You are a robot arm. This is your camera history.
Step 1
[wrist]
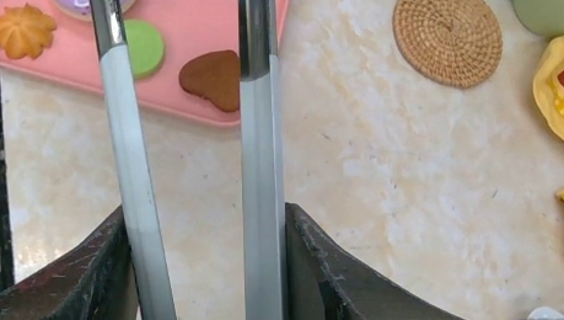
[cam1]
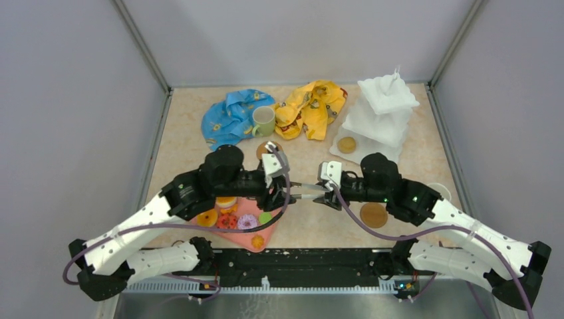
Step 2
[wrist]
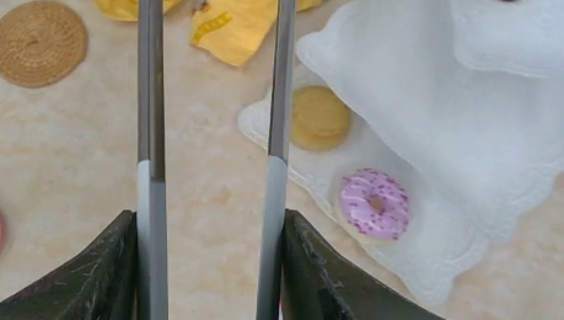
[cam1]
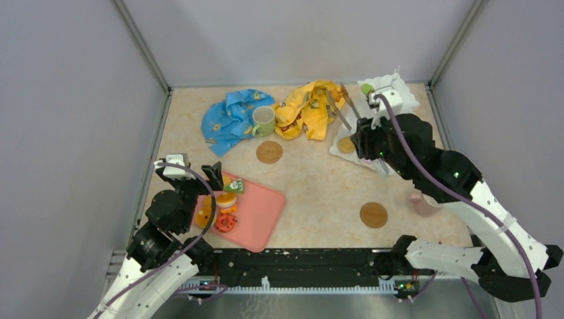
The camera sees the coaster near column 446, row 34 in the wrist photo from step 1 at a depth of 45.7 centimetres.
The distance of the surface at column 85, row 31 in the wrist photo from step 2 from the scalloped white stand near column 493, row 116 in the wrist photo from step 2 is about 39.3 centimetres.
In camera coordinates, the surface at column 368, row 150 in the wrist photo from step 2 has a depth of 52.4 centimetres.
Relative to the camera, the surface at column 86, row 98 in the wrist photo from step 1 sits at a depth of 36.7 centimetres.
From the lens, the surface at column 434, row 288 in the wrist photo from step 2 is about 48.6 centimetres away.
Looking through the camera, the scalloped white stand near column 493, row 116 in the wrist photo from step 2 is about 40.8 centimetres away.
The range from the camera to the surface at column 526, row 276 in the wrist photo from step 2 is 51.7 centimetres.
